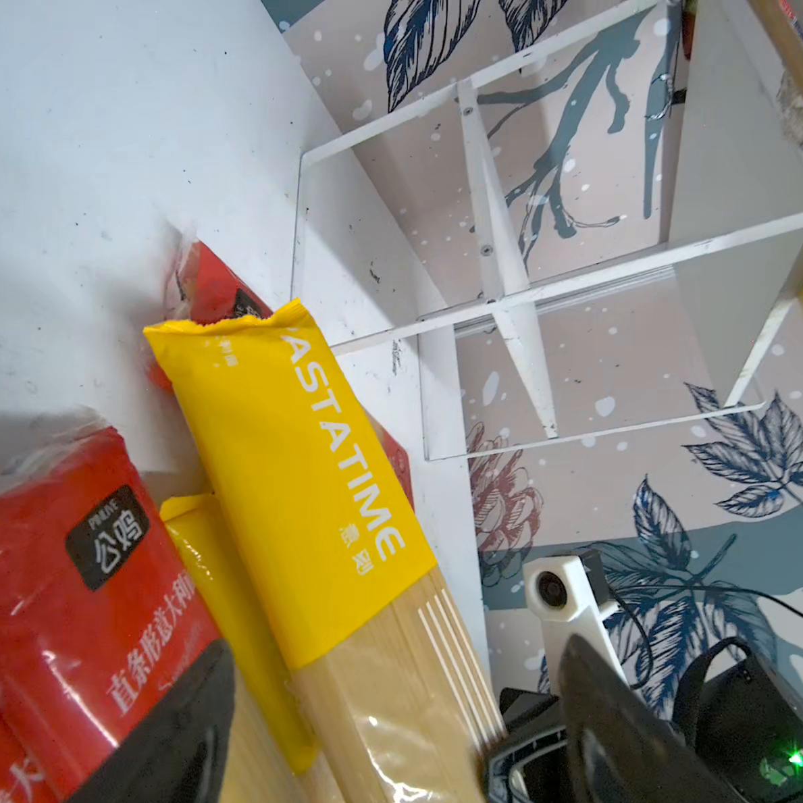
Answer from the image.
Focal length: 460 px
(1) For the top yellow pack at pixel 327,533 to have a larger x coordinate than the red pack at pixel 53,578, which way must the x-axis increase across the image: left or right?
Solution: Right
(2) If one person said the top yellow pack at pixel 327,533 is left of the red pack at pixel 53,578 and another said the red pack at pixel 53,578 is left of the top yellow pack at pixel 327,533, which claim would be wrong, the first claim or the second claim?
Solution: The first claim
